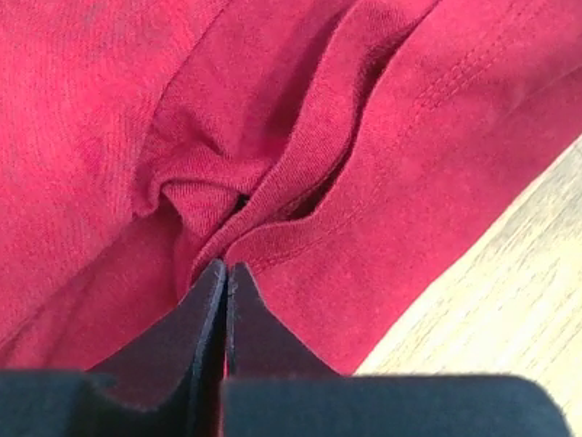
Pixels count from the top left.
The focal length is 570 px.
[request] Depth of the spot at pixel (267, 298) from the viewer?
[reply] around 185mm
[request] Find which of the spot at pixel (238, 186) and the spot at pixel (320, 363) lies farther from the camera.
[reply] the spot at pixel (238, 186)
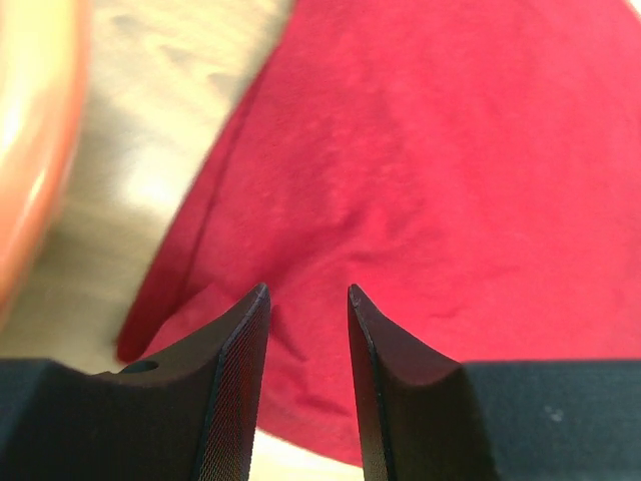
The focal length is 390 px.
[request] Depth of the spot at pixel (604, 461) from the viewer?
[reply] around 29mm
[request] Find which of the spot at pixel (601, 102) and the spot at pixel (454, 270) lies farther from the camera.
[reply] the spot at pixel (601, 102)
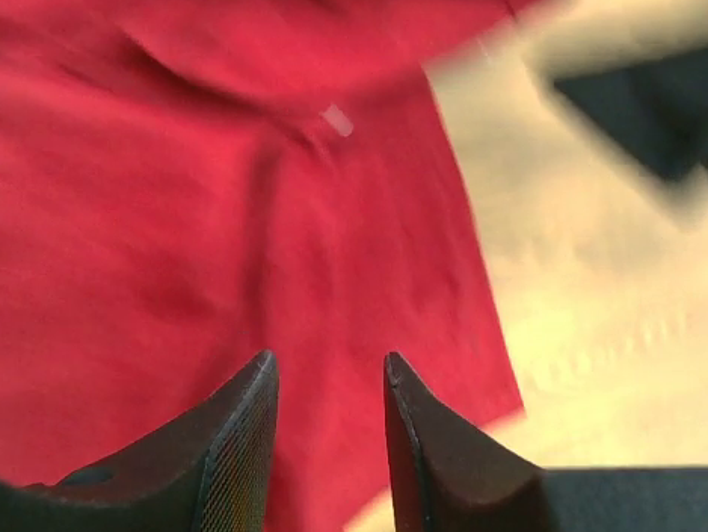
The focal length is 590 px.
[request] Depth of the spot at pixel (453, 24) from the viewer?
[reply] around 257mm
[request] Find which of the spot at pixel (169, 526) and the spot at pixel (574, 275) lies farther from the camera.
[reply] the spot at pixel (574, 275)
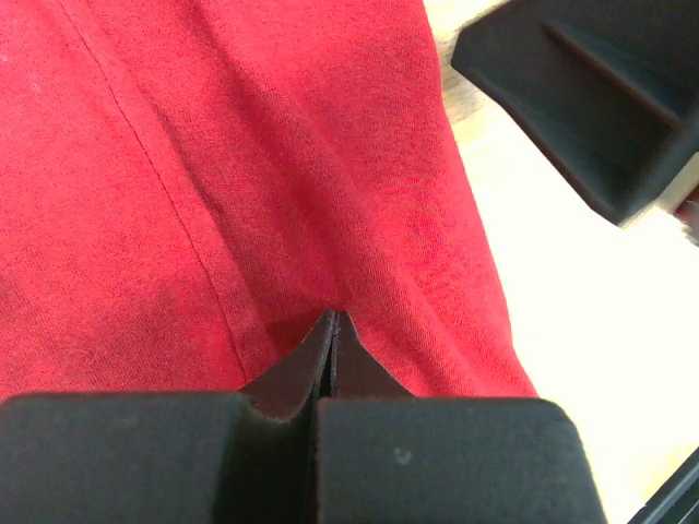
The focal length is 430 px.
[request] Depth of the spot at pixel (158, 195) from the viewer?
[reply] around 115mm
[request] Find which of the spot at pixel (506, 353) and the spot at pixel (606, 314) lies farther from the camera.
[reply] the spot at pixel (606, 314)
